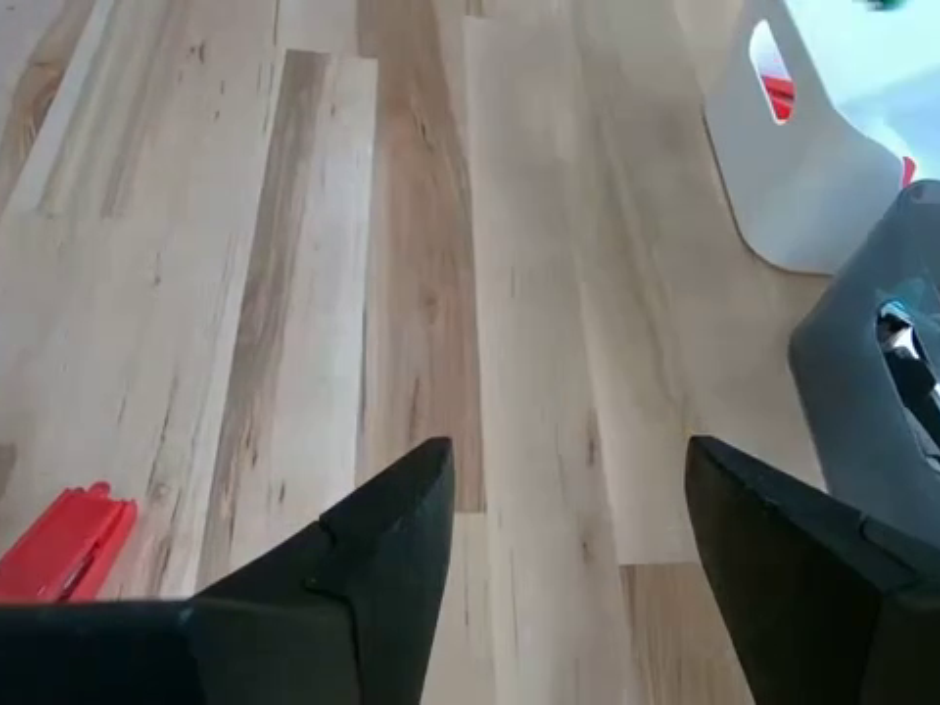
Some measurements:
Suppose the arm on whichever side of the frame is closer handles the red stapler. Is that the right-side arm?
[a] no
[b] yes
Answer: [a] no
Which way, left or right, should you tell someone standing in front of the camera and facing it to turn so the red stapler is straight ahead?
[a] right
[b] left
Answer: [a] right
